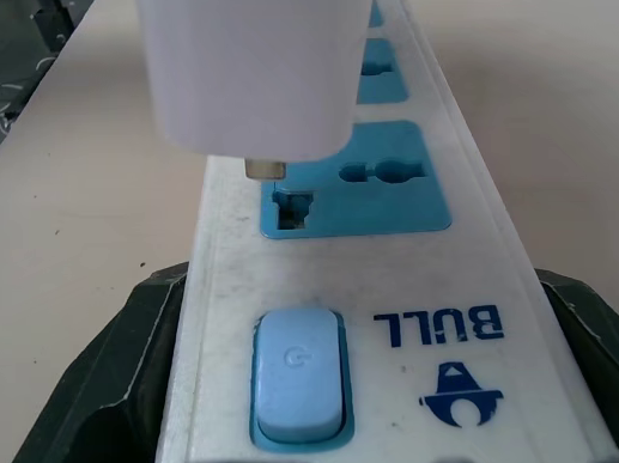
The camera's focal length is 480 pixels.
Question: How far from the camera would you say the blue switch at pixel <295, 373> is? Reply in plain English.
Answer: Looks like 2.5 inches.

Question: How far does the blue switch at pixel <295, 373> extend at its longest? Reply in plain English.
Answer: I make the blue switch at pixel <295, 373> about 0.7 inches.

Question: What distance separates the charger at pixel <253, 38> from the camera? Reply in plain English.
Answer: 2.2 inches.

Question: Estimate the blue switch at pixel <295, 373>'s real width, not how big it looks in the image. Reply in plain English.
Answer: I'd say 0.4 inches.

